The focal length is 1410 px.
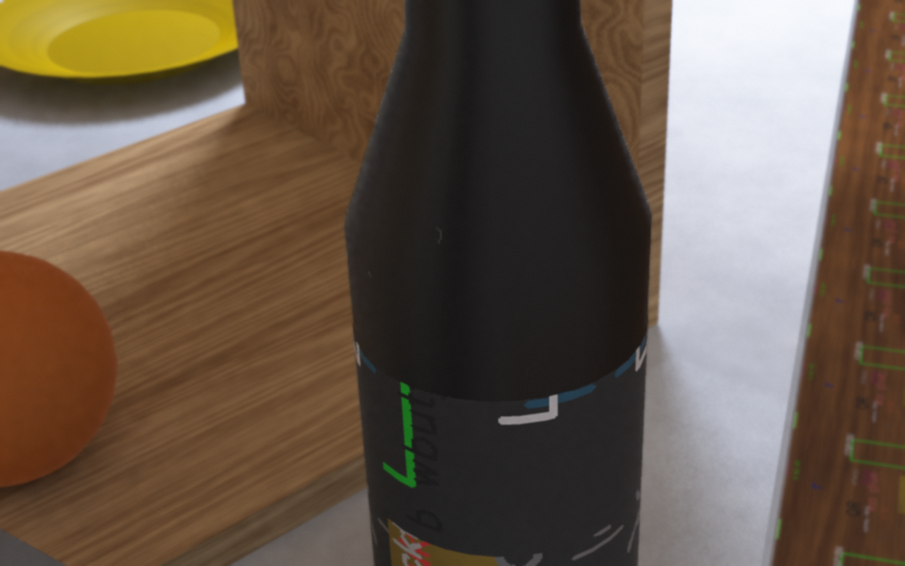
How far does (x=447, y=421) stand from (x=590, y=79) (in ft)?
0.227

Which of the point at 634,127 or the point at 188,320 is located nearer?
the point at 634,127

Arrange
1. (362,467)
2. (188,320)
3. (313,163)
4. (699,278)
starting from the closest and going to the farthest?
(362,467) → (188,320) → (699,278) → (313,163)

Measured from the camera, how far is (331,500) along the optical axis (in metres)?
0.412

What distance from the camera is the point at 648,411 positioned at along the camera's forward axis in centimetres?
44.8

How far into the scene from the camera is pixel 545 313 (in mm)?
253

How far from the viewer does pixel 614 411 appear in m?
0.274

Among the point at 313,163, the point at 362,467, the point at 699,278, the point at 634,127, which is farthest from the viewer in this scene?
the point at 313,163

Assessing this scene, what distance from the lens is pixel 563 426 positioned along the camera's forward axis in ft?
0.878

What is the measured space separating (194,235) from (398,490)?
0.266m

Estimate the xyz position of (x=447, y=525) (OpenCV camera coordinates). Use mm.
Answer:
(-1, 48, 281)

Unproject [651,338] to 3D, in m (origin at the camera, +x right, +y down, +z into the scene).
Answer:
(0.068, 0.019, 0.483)

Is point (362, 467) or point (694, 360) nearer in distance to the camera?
point (362, 467)

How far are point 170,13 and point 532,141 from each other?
0.551 meters

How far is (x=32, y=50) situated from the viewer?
709 millimetres

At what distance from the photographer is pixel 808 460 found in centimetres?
137.1

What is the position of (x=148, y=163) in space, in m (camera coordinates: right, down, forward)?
(-0.126, -0.050, 0.582)

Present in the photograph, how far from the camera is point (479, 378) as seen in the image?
0.852ft

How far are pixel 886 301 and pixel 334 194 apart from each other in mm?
1186

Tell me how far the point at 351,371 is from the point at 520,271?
20.7 cm

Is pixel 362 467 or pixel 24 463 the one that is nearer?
pixel 24 463

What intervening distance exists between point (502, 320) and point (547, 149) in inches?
1.25

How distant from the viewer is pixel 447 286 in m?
0.251
